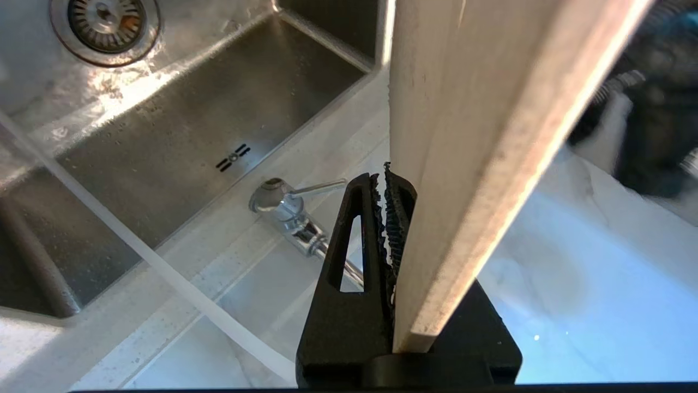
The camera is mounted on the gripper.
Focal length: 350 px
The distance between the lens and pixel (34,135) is 0.427m.
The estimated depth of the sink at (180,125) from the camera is 0.486m.
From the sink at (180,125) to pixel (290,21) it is 0.250m.
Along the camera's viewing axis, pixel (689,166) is 0.227m out.
